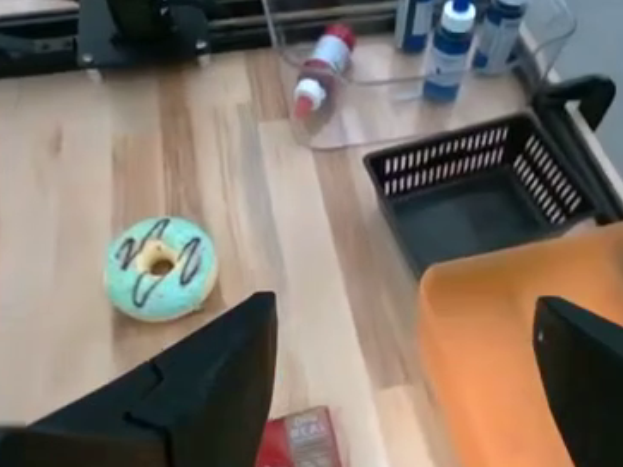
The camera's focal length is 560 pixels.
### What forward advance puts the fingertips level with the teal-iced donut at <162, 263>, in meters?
0.290 m

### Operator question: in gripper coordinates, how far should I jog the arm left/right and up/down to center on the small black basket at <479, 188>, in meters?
0.100 m to the right and 0.091 m down

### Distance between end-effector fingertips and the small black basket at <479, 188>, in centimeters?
40.6 cm

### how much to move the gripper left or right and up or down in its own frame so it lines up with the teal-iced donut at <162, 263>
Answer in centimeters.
15.8 cm to the left and 12.2 cm down

